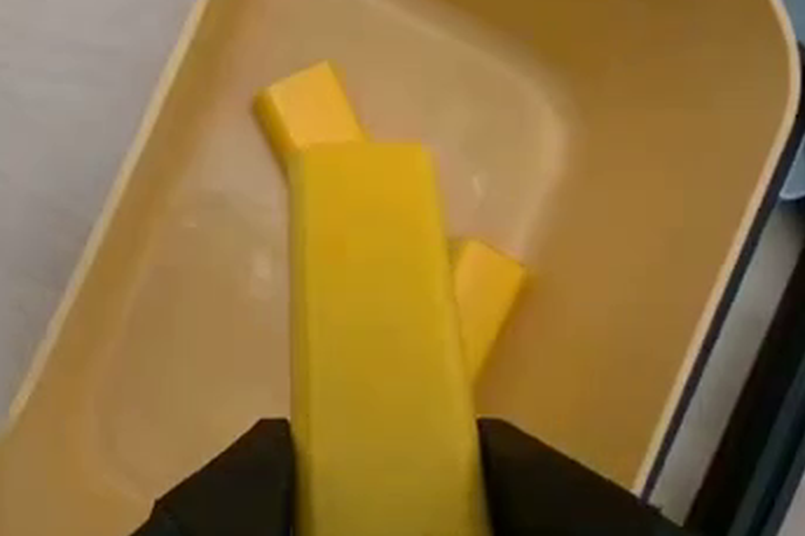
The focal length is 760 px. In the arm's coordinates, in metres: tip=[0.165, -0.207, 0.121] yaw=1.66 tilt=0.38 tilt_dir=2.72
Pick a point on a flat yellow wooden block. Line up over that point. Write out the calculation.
Flat yellow wooden block: at (373, 368)
Where the gripper would land: (386, 445)
Gap right in the image ~ -0.005 m
Gap up in the image ~ 0.012 m
Image right, in the arm's axes = (cos(yaw), sin(yaw)) = (cos(1.66), sin(1.66)) = (-0.089, 0.996)
Image up, in the arm's axes = (-sin(yaw), cos(yaw)) = (-0.996, -0.089)
Move = gap right * image right + gap up * image up = -0.005 * (-0.089, 0.996) + 0.012 * (-0.996, -0.089) = (-0.012, -0.006) m
New position = tip + move = (0.165, -0.207) + (-0.012, -0.006) = (0.153, -0.213) m
Distance to move = sqrt((-0.012)**2 + (-0.006)**2) = 0.013 m
Already lined up (within 0.02 m)? 0.013 < 0.02, so yes
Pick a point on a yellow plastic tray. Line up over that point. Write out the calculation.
Yellow plastic tray: at (684, 150)
Where the gripper would land: (386, 445)
Gap right in the image ~ 0.104 m
Gap up in the image ~ 0.060 m
Image right, in the arm's axes = (cos(yaw), sin(yaw)) = (cos(1.66), sin(1.66)) = (-0.089, 0.996)
Image up, in the arm's axes = (-sin(yaw), cos(yaw)) = (-0.996, -0.089)
Move = gap right * image right + gap up * image up = 0.104 * (-0.089, 0.996) + 0.060 * (-0.996, -0.089) = (-0.069, 0.098) m
New position = tip + move = (0.165, -0.207) + (-0.069, 0.098) = (0.096, -0.109) m
Distance to move = sqrt((-0.069)**2 + 0.098**2) = 0.120 m
Already lined up (within 0.02 m)? 0.120 >= 0.02, so no
